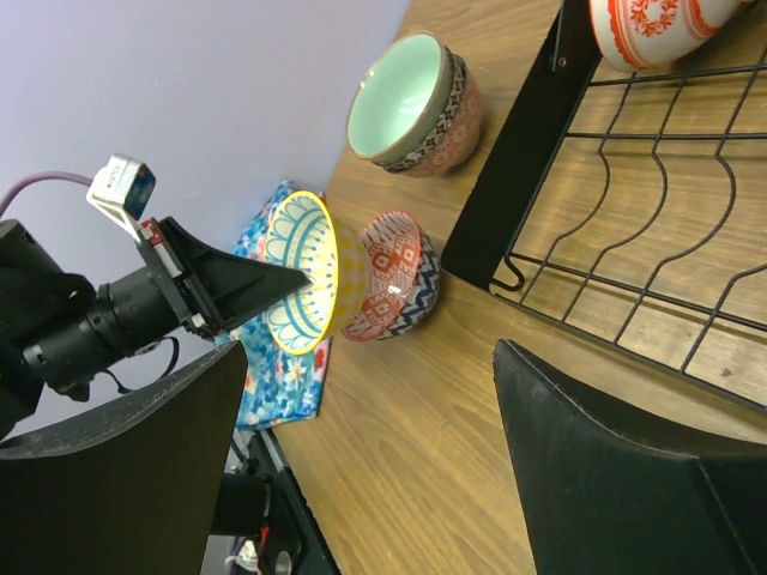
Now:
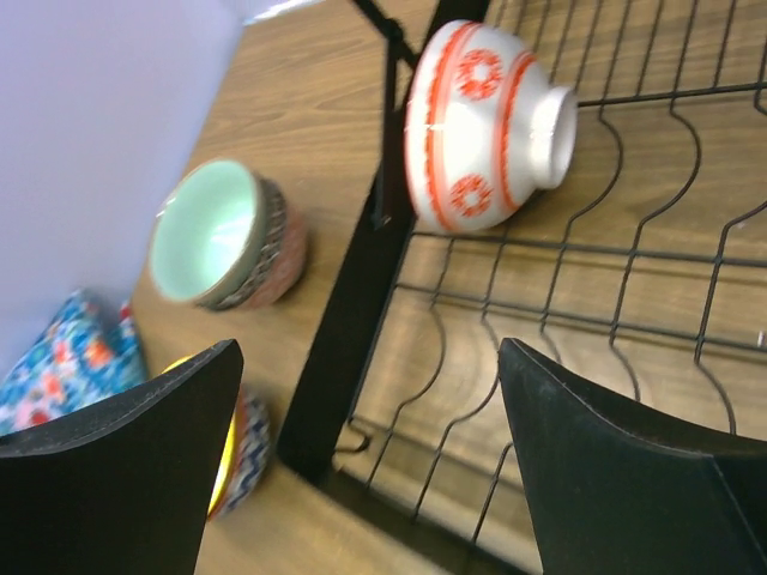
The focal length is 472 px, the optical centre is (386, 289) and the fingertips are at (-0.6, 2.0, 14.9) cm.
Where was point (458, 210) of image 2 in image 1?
[638, 27]
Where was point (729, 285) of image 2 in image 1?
out of view
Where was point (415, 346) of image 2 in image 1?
[578, 198]
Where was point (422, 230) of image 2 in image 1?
[598, 80]
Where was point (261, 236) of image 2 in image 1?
[443, 97]
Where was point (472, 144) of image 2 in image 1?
out of view
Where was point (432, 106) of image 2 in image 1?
out of view
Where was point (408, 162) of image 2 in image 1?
out of view
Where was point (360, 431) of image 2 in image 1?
[515, 270]
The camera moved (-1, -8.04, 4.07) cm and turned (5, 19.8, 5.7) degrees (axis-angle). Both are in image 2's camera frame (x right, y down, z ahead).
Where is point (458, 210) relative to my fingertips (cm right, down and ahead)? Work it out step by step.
In image 1: (638, 27)
Lens distortion: small
With the camera's turn undone = (638, 27) rotated by (-5, -19.8, -5.7) degrees = (428, 88)
Shift in y = 88 - 210 = -122 px
Pixels from centre = 88 - 289 = -201 px
Depth = (focal length * move down - pixels from centre * move ahead) / shift = (472 * (-8.04) - (-201) * 4.07) / (-122) = (-3794.88 - (-818.07)) / (-122) = -2976.81 / (-122) = 24.4 cm
Right of the camera = (x - centre x) * depth / focal length = (458 - 386) * 24.4 / 472 = 3.7 cm
Down from the camera = (y - centre y) * depth / focal length = (210 - 289) * 24.4 / 472 = -4.1 cm
From the fingertips = (right, down, depth) - fingertips = (3.7, -4.1, 24.4) - (-0.6, 2.0, 14.9) = (4.3, -6.1, 9.5) cm
Between the fingers? no
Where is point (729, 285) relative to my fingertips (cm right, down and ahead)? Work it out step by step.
In image 1: out of view, so can't triangulate
Depth: about 22.2 cm
Right of the camera: about 16.4 cm
Down from the camera: about -0.2 cm
From the fingertips = (right, down, depth) - fingertips = (16.4, -0.2, 22.2) - (-0.6, 2.0, 14.9) = (17.0, -2.2, 7.3) cm
Between the fingers? no
